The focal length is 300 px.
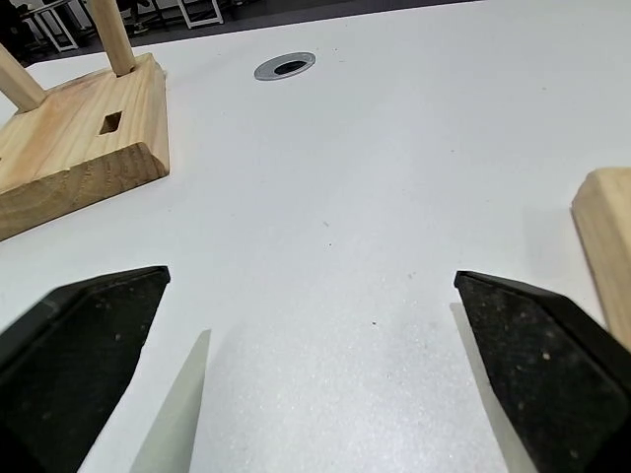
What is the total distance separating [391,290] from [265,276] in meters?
0.052

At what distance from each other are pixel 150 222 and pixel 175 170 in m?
0.048

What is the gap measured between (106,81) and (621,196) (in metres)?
0.377

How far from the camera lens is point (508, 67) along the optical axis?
192 mm

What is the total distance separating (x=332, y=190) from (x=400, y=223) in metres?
0.041

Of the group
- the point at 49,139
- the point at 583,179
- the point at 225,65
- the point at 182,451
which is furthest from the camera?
the point at 225,65

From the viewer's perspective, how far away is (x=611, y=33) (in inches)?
7.77

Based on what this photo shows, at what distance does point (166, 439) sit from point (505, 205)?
0.491 feet

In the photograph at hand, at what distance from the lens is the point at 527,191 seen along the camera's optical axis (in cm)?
12.6

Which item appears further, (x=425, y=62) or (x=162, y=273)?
(x=425, y=62)

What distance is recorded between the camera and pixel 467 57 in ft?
0.699

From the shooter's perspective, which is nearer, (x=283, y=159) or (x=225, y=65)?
(x=283, y=159)

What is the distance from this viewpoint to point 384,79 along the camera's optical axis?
21.8 centimetres

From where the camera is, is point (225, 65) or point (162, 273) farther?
point (225, 65)

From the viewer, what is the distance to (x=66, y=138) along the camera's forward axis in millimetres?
206

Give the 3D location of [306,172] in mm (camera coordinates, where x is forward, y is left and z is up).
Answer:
(166, 5, 45)

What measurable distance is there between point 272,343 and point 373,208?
0.075 meters

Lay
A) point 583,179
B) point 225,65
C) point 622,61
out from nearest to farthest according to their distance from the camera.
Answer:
1. point 583,179
2. point 622,61
3. point 225,65

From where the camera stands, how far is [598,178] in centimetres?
10.3

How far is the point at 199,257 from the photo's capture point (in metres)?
0.141

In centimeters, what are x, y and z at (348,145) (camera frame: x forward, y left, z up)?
(17.4, -2.0, 6.4)

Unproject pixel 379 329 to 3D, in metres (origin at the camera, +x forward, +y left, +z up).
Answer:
(0.102, -0.022, -0.026)

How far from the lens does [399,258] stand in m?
0.118
